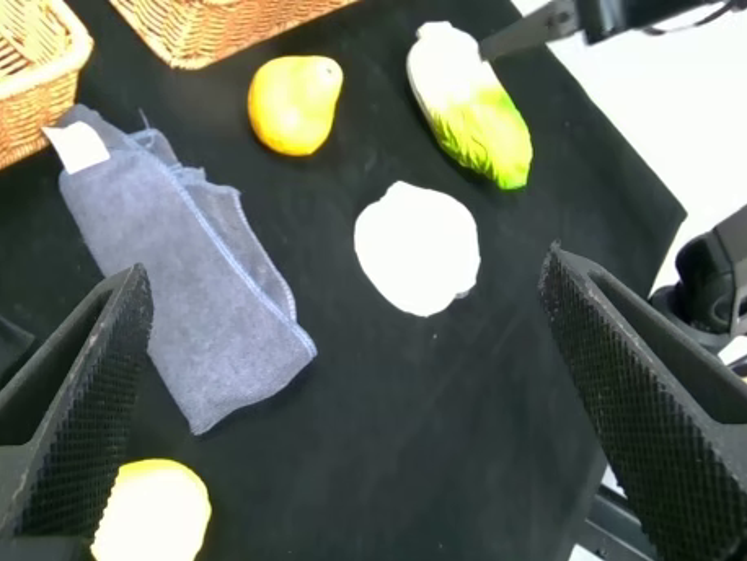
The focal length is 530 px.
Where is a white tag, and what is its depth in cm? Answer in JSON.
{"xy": [75, 141], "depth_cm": 30.8}
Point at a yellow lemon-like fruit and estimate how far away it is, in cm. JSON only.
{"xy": [297, 82], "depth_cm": 38.3}
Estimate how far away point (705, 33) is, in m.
0.629
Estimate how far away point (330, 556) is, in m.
0.308
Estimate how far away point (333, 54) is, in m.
0.499
